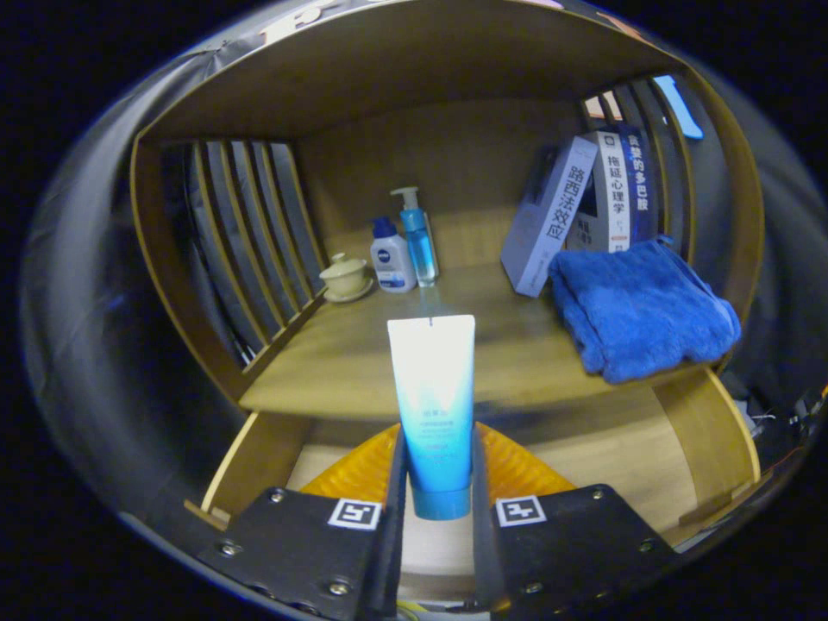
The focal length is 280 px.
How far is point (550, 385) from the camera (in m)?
0.214
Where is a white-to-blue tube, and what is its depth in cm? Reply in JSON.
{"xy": [434, 405], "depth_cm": 11.9}
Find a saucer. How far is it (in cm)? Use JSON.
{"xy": [350, 297], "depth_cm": 43.3}
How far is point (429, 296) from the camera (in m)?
0.412
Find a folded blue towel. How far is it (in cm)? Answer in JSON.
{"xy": [641, 315], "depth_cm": 18.2}
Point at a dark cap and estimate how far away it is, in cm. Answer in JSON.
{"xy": [382, 228], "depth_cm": 38.7}
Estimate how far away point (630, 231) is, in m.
0.271
